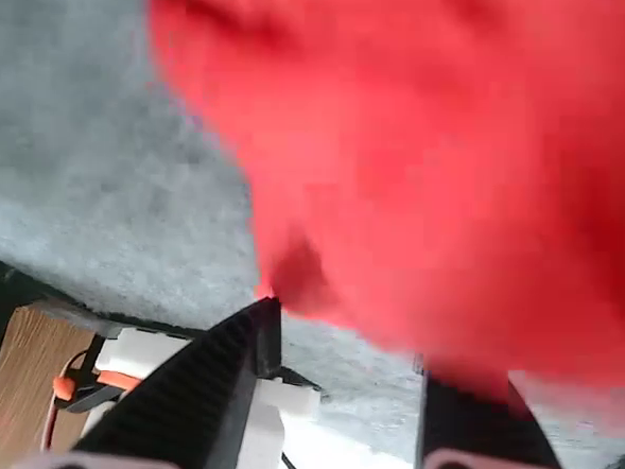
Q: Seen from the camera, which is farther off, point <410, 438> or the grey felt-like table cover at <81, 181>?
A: point <410, 438>
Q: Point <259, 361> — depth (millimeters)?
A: 116mm
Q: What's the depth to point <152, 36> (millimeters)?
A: 66mm
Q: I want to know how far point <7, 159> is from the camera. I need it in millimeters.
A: 105mm
